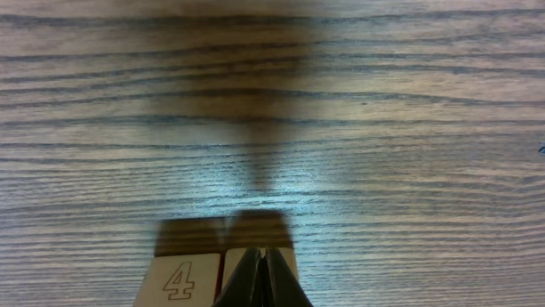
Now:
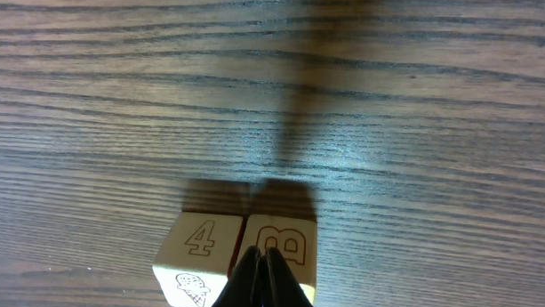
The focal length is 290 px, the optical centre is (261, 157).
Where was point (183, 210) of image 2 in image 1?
[156, 255]
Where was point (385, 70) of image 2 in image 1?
[340, 99]
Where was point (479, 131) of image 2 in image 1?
[423, 145]
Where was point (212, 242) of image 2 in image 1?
[191, 284]
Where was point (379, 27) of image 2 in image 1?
[331, 63]
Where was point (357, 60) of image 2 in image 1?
[316, 92]
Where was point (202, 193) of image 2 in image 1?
[176, 234]
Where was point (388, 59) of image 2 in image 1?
[342, 89]
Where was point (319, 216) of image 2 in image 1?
[295, 242]
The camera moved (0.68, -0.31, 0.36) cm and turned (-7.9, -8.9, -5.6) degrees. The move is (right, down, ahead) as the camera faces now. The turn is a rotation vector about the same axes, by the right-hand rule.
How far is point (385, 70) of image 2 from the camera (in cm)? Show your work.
Same point in image 1: (340, 99)
Lens distortion: small
Corrected for the turn = (340, 99) rotated by (7.9, 8.9, 5.6) degrees = (403, 62)
Parallax in x = 403 - 385 = 18 px
Pixels from centre = 403 - 261 = 142 px
Depth = (focal length * move right - pixels from centre * move ahead) / parallax = (290 * 0.68 - 142 * 0.36) / 18 = (197.2 - 51.12) / 18 = 146.08 / 18 = 8.1 cm
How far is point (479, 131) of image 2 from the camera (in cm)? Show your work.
Same point in image 1: (423, 145)
Lens distortion: small
Corrected for the turn = (423, 145) rotated by (7.9, 8.9, 5.6) degrees = (493, 121)
Parallax in x = 493 - 479 = 14 px
Pixels from centre = 493 - 261 = 232 px
Depth = (focal length * move right - pixels from centre * move ahead) / parallax = (290 * 0.68 - 232 * 0.36) / 14 = (197.2 - 83.52) / 14 = 113.68 / 14 = 8.1 cm
